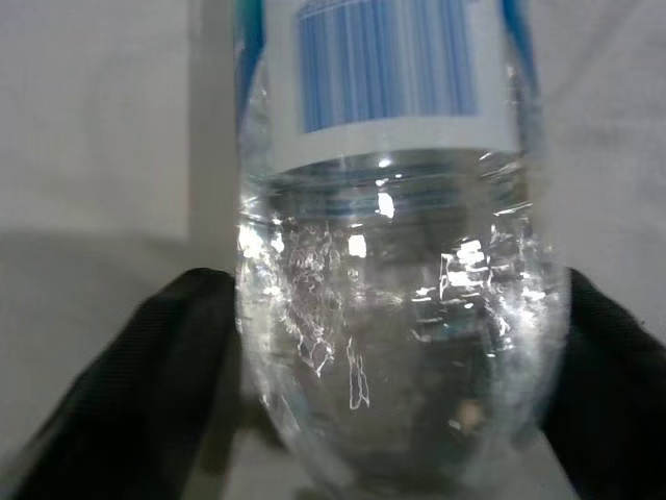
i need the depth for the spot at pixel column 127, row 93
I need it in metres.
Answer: Depth: 0.103 metres.
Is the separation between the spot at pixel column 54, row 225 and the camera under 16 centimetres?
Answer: Yes
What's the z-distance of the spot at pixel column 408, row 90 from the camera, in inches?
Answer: That's 2.6 inches.
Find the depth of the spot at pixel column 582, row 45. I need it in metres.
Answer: 0.113 metres or so.
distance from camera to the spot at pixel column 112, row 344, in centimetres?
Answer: Roughly 6.5 centimetres from the viewpoint.
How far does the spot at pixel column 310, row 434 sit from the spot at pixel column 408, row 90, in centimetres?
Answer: Approximately 6.1 centimetres.
